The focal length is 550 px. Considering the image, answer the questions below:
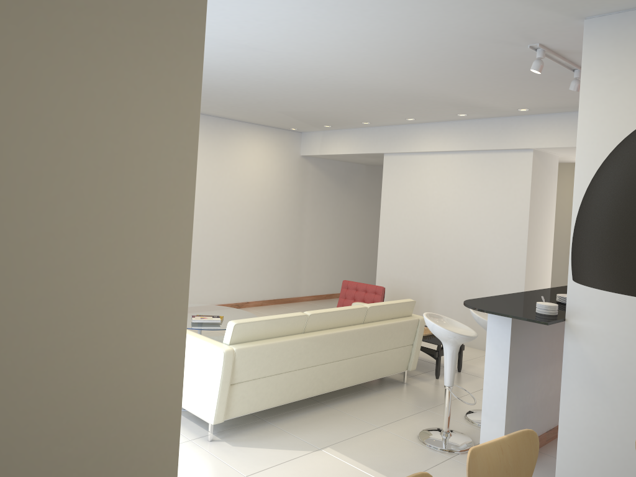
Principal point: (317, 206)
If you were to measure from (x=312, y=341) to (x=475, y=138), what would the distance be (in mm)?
4289

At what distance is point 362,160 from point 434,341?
501cm

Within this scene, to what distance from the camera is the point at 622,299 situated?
338 cm

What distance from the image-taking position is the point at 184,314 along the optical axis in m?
2.07

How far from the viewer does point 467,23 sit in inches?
152

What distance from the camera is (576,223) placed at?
1373 mm

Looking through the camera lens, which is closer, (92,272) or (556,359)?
(92,272)

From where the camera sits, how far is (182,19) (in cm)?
201

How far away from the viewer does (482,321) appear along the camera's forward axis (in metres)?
4.84

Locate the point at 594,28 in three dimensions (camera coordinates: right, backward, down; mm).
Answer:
(1793, -3572, -1155)

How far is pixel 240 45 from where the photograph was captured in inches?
187

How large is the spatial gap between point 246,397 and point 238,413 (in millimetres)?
143

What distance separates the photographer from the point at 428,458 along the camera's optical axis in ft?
13.6

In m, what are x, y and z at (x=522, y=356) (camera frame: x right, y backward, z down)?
(1.55, -4.18, 1.15)

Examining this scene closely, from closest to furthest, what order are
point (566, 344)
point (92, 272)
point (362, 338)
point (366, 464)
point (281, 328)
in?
point (92, 272) < point (566, 344) < point (366, 464) < point (281, 328) < point (362, 338)

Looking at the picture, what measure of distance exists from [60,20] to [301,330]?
349cm

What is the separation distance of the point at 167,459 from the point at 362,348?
3.34m

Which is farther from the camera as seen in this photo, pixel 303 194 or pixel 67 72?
pixel 303 194

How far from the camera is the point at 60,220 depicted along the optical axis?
1.74m

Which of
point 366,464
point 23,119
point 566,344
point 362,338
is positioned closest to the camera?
point 23,119

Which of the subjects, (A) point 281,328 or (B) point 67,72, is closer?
(B) point 67,72

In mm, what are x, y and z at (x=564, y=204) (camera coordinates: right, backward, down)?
(4595, -10235, -37)

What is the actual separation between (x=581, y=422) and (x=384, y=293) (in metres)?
3.98
